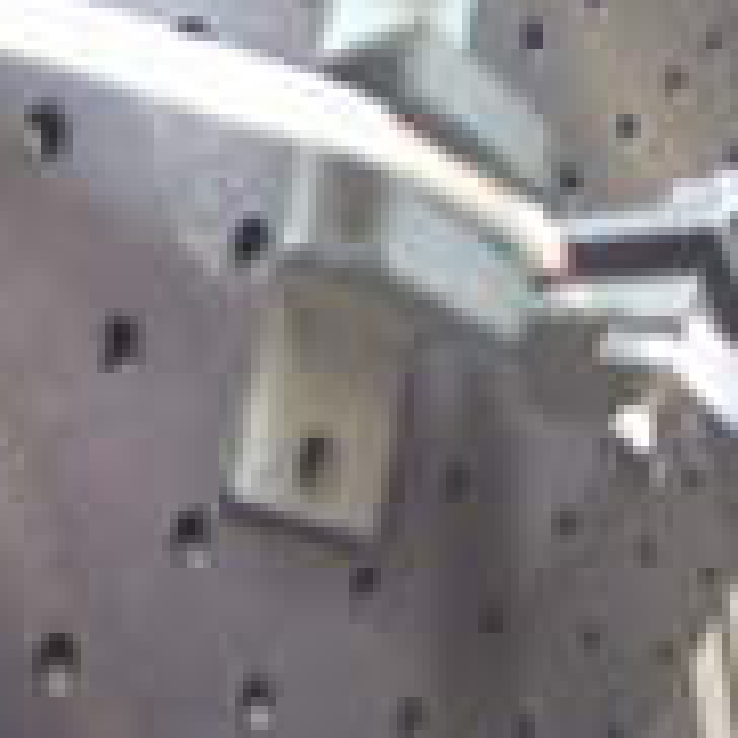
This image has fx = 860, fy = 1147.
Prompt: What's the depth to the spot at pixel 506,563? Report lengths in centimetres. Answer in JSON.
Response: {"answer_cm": 17.1}

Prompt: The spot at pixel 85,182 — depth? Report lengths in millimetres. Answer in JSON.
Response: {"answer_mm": 114}

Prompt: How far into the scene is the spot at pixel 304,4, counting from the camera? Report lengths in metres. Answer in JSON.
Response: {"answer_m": 0.135}

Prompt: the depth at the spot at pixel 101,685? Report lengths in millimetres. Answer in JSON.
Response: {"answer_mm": 118}

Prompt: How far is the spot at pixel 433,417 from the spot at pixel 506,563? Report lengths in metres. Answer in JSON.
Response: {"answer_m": 0.032}

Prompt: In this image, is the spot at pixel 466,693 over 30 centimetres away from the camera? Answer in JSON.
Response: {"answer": false}

